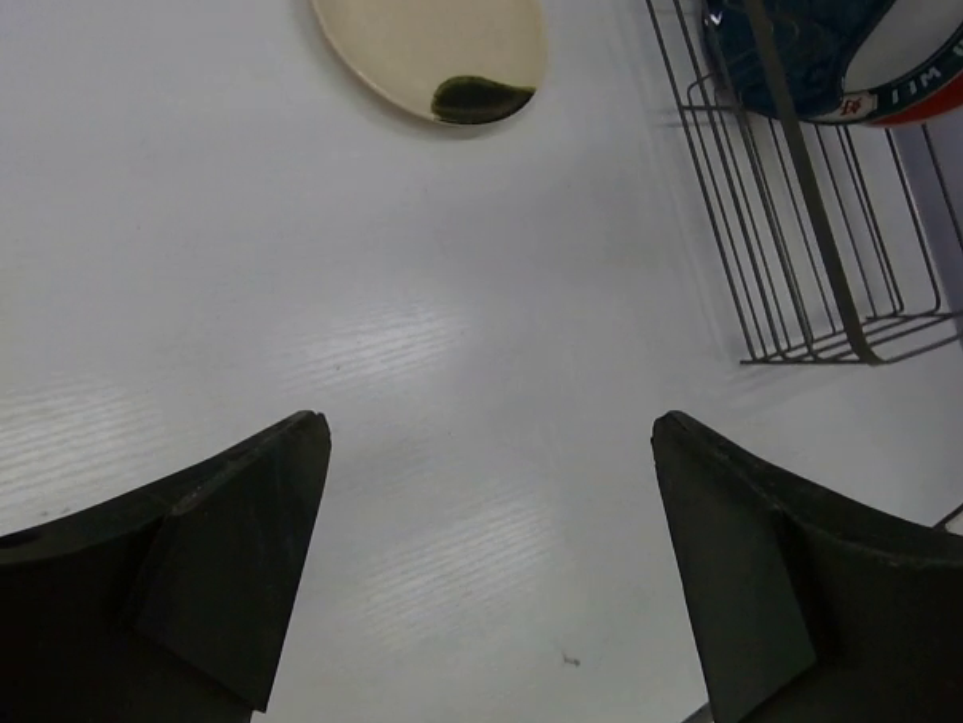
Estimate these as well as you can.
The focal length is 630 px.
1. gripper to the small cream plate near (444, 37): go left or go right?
left
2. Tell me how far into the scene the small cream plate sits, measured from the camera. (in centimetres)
38.5 centimetres
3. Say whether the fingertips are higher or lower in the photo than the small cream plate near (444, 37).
lower
